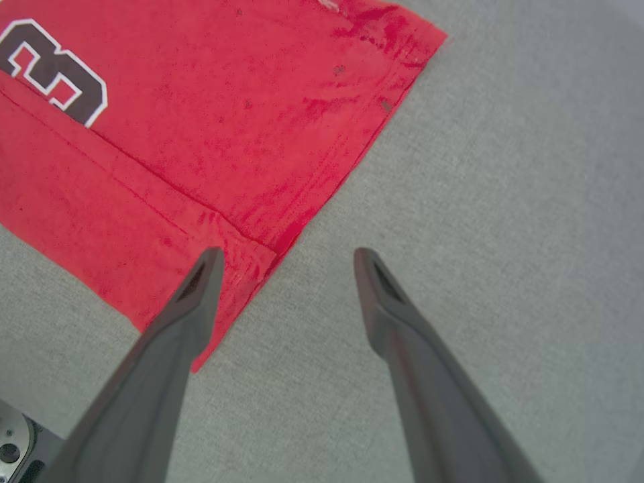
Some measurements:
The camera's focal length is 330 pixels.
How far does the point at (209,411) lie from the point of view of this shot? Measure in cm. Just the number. 20.1
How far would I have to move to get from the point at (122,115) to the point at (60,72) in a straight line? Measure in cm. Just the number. 4.8
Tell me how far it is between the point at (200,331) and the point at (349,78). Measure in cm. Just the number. 18.7
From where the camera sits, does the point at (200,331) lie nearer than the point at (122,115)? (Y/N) Y
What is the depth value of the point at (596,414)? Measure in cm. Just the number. 24.8
